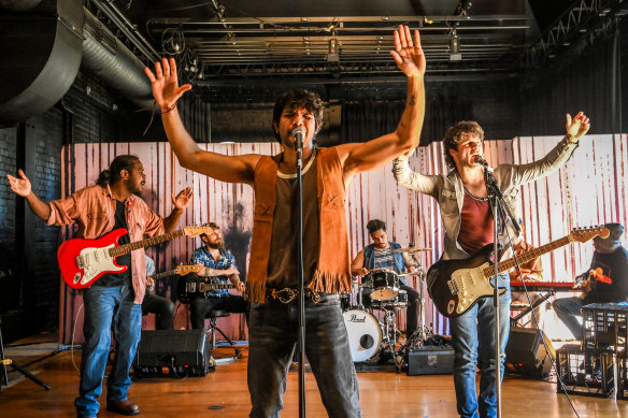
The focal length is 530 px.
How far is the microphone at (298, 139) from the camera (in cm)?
210.2
